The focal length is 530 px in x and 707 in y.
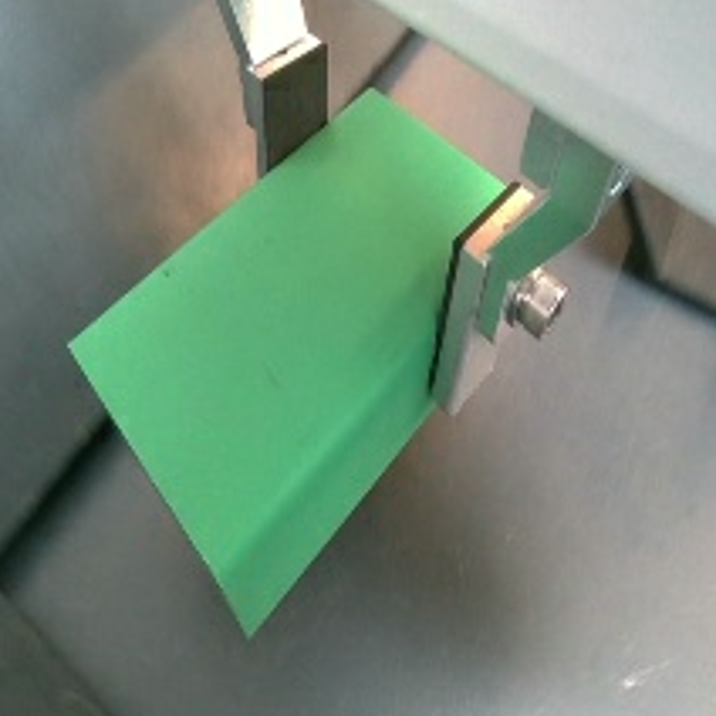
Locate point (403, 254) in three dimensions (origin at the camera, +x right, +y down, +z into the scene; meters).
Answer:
(0.012, -0.020, 0.140)

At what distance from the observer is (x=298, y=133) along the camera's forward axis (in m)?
0.160

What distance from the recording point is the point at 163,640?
0.153 meters

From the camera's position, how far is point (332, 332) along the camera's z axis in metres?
0.128

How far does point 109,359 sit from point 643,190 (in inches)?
7.53

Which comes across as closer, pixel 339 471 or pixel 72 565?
pixel 339 471

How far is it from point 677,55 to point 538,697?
13.3 cm

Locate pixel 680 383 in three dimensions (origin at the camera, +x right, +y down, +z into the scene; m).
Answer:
(0.118, 0.007, 0.197)

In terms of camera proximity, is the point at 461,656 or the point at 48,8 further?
the point at 48,8

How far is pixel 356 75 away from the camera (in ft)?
0.867

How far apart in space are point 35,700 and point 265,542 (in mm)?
76

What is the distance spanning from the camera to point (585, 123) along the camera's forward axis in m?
0.066

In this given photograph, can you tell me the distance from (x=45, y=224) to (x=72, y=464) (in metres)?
0.062

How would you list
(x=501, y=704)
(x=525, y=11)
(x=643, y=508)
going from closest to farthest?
(x=525, y=11)
(x=501, y=704)
(x=643, y=508)

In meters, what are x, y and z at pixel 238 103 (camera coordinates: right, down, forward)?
(-0.050, -0.080, 0.222)

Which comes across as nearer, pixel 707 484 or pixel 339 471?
pixel 339 471

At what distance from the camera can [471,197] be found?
149 mm

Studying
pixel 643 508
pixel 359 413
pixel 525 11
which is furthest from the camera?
pixel 643 508

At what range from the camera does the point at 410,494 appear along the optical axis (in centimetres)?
17.6

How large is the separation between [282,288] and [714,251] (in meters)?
0.183

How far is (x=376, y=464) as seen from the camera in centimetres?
14.2

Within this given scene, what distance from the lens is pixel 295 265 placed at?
137 millimetres

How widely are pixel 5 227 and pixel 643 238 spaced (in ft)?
0.743
